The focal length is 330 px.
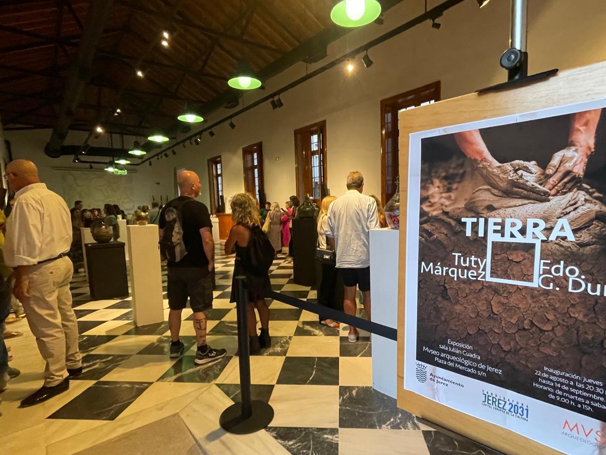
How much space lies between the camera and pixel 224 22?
743 cm

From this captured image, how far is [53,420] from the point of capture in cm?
203

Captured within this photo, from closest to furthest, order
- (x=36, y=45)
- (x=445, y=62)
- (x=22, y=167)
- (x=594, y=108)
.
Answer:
(x=594, y=108)
(x=22, y=167)
(x=445, y=62)
(x=36, y=45)

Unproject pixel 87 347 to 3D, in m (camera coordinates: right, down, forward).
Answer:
(-2.03, 1.14, 3.12)

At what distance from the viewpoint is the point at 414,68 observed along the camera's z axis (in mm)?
6126

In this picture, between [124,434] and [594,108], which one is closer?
[594,108]

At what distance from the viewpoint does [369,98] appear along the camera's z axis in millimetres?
7007

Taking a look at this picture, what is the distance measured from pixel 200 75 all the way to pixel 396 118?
20.2ft

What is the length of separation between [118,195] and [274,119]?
12.6 meters

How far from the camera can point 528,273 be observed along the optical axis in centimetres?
68

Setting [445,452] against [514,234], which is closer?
[514,234]

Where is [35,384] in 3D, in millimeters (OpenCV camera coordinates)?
(-2008, 1188, 2480)

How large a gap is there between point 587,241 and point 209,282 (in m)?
2.55

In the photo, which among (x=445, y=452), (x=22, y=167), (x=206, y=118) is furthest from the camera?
(x=206, y=118)

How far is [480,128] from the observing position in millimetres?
740

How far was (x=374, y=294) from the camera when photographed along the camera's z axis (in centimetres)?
221

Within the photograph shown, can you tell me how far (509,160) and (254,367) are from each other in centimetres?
245

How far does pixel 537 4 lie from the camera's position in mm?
4492

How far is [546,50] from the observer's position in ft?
14.7

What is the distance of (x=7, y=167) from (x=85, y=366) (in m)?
1.64

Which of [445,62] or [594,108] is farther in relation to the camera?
[445,62]

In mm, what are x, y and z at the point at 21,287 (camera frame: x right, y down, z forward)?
(-1835, 399, 2180)

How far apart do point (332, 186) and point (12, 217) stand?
258 inches
